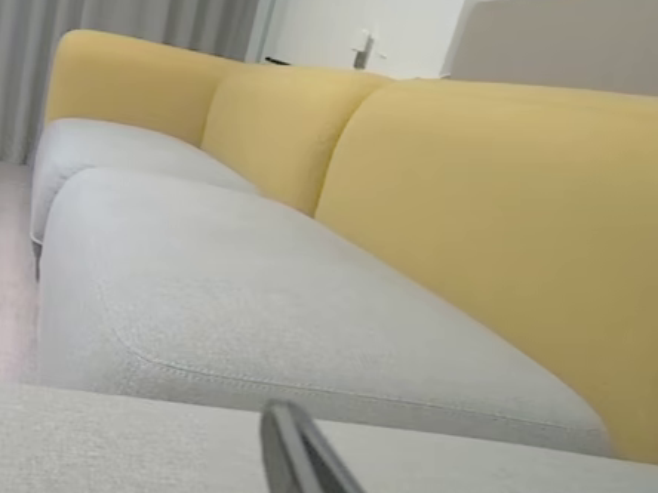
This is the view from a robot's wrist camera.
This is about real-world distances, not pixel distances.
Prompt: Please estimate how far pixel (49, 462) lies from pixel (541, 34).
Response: Around 5.3 feet.

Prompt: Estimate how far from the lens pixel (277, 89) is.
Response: 7.1 feet from the camera.

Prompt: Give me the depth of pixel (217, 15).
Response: Roughly 11.8 feet from the viewpoint.

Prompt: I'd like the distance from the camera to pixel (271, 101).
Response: It's roughly 7.1 feet from the lens.

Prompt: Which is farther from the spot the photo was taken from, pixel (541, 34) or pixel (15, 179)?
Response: Pixel (15, 179) is more distant.

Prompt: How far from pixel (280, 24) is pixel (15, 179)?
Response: Straight line: 4.2 feet.

